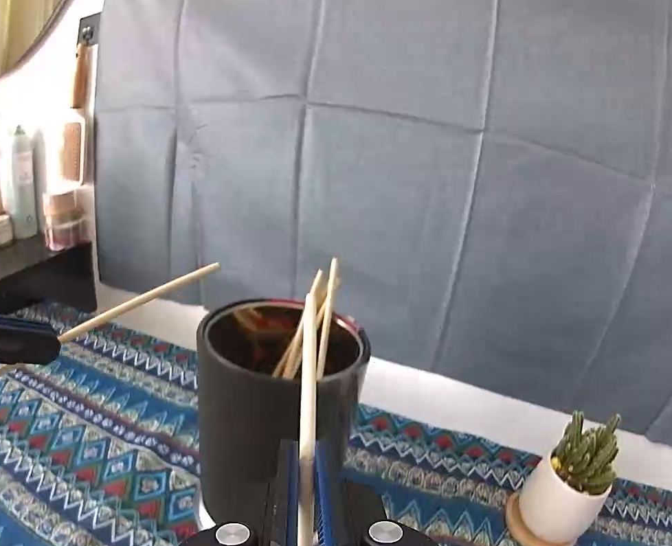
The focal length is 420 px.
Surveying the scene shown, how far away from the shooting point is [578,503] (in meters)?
0.264

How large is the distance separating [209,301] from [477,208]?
1.312ft

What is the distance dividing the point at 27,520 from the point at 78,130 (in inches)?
23.49

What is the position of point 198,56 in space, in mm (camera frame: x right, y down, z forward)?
(-179, -308, 510)

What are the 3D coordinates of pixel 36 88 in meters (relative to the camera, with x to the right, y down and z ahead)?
(-0.551, -0.390, 0.609)

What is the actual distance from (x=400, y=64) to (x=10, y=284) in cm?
62.5

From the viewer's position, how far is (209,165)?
54.9 cm

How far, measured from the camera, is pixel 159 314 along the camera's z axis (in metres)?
0.650

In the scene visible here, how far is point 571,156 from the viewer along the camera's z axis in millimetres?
406

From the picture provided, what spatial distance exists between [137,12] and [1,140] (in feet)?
1.292

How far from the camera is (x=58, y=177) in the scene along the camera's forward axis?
626mm

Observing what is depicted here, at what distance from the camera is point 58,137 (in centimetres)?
60.7

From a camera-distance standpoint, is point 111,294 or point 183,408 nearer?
point 183,408

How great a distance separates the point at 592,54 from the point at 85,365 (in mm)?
700

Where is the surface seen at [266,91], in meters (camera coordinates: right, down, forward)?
(-0.082, -0.233, 0.496)

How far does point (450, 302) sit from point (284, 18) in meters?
0.409

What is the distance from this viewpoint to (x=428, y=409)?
0.540 metres

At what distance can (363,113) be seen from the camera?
46.9cm

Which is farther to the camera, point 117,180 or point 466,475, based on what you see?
point 117,180

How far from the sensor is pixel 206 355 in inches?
8.84

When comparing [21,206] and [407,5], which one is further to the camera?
[21,206]

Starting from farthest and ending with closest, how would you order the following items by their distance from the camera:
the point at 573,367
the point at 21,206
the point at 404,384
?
the point at 21,206 → the point at 404,384 → the point at 573,367

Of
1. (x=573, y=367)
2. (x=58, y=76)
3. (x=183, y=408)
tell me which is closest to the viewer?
(x=183, y=408)
